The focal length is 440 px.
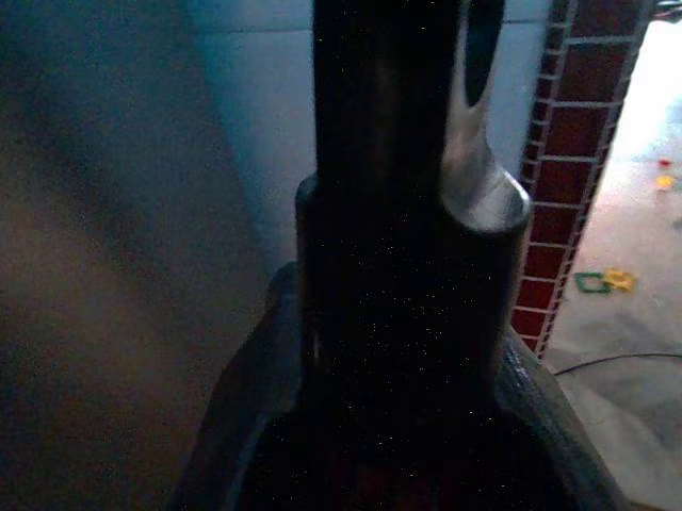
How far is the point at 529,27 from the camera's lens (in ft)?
1.114

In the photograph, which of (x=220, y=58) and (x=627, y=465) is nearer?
(x=220, y=58)

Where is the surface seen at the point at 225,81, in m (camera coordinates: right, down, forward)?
(-0.119, -0.183, 0.452)

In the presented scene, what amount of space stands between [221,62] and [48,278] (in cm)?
28.4

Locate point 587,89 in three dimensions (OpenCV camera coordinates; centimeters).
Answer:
(20.2, -13.7, 35.3)

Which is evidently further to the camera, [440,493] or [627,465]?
[627,465]

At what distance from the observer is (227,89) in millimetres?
459

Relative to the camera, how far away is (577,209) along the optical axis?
0.418m

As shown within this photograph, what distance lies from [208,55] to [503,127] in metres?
0.296

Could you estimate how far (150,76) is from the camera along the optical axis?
319 millimetres

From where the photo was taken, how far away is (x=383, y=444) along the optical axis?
61 mm

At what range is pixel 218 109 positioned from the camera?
1.561 ft

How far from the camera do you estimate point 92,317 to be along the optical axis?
28.4 cm

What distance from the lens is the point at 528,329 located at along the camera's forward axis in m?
0.534

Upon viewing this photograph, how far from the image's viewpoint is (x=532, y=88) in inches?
14.48

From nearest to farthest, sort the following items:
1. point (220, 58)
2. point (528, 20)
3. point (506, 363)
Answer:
1. point (506, 363)
2. point (528, 20)
3. point (220, 58)

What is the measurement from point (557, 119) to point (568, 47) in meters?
0.058

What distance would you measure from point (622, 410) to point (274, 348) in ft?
3.337

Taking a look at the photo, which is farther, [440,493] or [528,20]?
[528,20]

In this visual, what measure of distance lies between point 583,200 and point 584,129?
72 millimetres

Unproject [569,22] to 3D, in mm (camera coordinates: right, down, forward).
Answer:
(172, -176, 325)

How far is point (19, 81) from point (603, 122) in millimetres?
412

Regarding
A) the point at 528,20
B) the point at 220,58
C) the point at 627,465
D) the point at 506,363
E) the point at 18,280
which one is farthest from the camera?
the point at 627,465
